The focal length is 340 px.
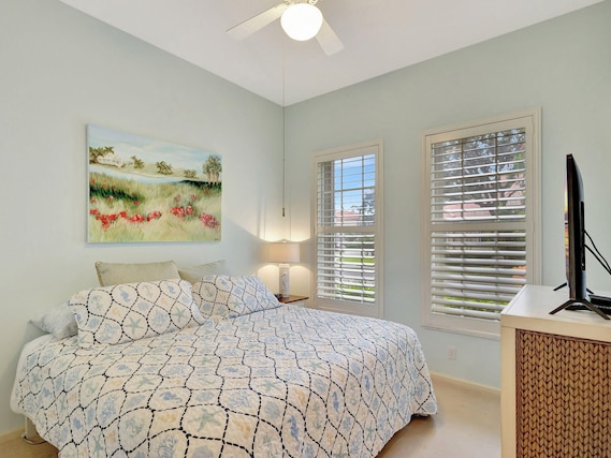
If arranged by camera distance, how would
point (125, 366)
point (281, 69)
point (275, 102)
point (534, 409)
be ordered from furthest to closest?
point (275, 102) > point (281, 69) > point (125, 366) > point (534, 409)

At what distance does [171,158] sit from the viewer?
307 centimetres

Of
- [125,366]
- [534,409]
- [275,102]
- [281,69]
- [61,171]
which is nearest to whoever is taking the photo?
[534,409]

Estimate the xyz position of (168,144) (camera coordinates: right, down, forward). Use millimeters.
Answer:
(-1212, -751, 3051)

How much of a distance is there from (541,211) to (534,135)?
585 mm

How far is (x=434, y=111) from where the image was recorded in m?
3.08

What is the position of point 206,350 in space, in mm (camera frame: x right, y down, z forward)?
(-538, 664, 1880)

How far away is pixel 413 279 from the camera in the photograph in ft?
10.4

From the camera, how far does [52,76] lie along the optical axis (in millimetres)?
2411

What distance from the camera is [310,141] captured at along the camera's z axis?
158 inches

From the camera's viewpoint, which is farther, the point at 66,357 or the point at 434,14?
the point at 434,14

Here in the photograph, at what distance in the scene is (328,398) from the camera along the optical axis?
5.03 ft

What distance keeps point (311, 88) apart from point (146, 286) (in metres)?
2.67

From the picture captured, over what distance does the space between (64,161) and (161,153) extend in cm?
72

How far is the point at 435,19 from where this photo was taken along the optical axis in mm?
2532

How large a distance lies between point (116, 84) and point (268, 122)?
5.60 feet

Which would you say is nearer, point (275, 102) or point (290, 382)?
point (290, 382)

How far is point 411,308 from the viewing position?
10.4 ft

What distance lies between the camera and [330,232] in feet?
12.5

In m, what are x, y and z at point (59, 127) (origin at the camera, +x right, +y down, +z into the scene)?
(-1.72, -0.72, 2.44)

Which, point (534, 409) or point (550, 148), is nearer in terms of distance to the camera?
point (534, 409)

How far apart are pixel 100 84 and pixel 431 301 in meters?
3.26

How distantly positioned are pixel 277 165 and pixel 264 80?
0.98 metres
